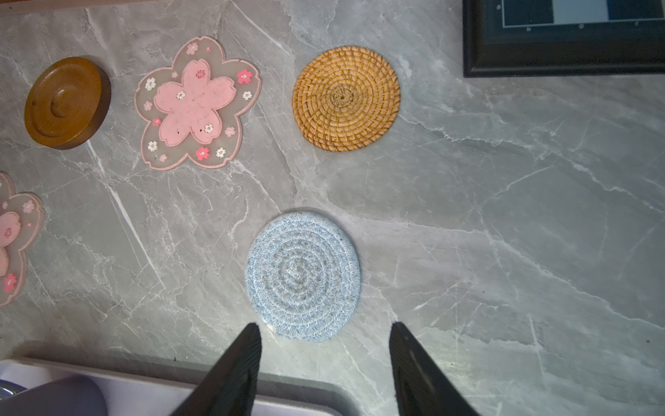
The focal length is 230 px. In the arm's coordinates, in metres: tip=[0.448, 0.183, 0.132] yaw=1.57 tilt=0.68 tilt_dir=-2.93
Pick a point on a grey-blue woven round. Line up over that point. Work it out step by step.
Grey-blue woven round: pixel (303, 267)
Going straight down, the gripper lands at: (344, 289)
Error right in the image ≈ -0.037 m
Error up in the image ≈ 0.017 m
Image right, in the arm's axes = (cos(yaw), sin(yaw)) = (cos(1.57), sin(1.57)) = (0.001, 1.000)
Image up, in the arm's axes = (-sin(yaw), cos(yaw)) = (-1.000, 0.001)
Move = error right × image right + error up × image up = -0.037 × (0.001, 1.000) + 0.017 × (-1.000, 0.001) = (-0.017, -0.037) m
New position = tip + move = (0.448, 0.183) + (-0.017, -0.037) = (0.431, 0.146) m
Length of the move = √((-0.017)² + (-0.037)²) = 0.041 m
Lined up to begin with (within 0.02 m)? 0.041 ≥ 0.02, so no
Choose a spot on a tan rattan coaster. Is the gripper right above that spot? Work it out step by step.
Tan rattan coaster: pixel (347, 85)
Going straight down, the gripper lands at: (344, 289)
Error right in the image ≈ 0.007 m
Error up in the image ≈ 0.182 m
Image right, in the arm's axes = (cos(yaw), sin(yaw)) = (cos(1.57), sin(1.57)) = (0.001, 1.000)
Image up, in the arm's axes = (-sin(yaw), cos(yaw)) = (-1.000, 0.001)
Move = error right × image right + error up × image up = 0.007 × (0.001, 1.000) + 0.182 × (-1.000, 0.001) = (-0.182, 0.007) m
New position = tip + move = (0.448, 0.183) + (-0.182, 0.007) = (0.266, 0.190) m
Length of the move = √((-0.182)² + 0.007²) = 0.182 m
Lined up (within 0.02 m)? 0.182 ≥ 0.02, so no
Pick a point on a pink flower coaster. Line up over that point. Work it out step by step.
Pink flower coaster: pixel (192, 97)
Going straight down, the gripper lands at: (344, 289)
Error right in the image ≈ -0.167 m
Error up in the image ≈ 0.190 m
Image right, in the arm's axes = (cos(yaw), sin(yaw)) = (cos(1.57), sin(1.57)) = (0.001, 1.000)
Image up, in the arm's axes = (-sin(yaw), cos(yaw)) = (-1.000, 0.001)
Move = error right × image right + error up × image up = -0.167 × (0.001, 1.000) + 0.190 × (-1.000, 0.001) = (-0.190, -0.167) m
New position = tip + move = (0.448, 0.183) + (-0.190, -0.167) = (0.258, 0.016) m
Length of the move = √((-0.190)² + (-0.167)²) = 0.253 m
Lined up to begin with (within 0.02 m)? 0.253 ≥ 0.02, so no
